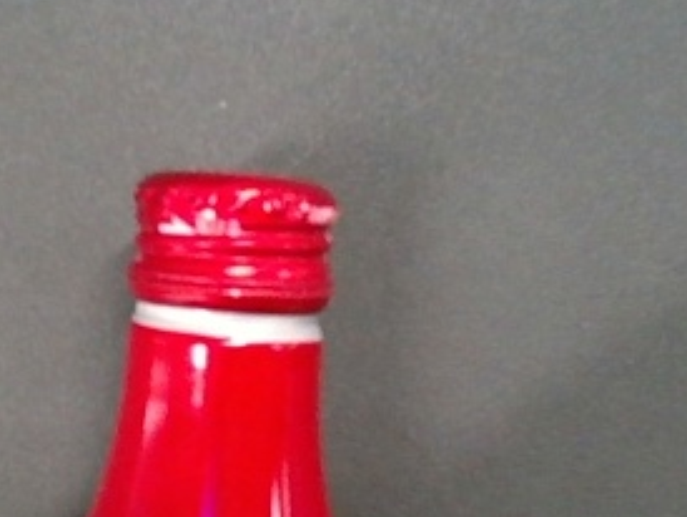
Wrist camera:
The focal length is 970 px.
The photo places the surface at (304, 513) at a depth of 132 mm.
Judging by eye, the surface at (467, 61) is 164 mm from the camera.
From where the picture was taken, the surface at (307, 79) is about 160 mm away.
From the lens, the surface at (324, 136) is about 160 mm away.
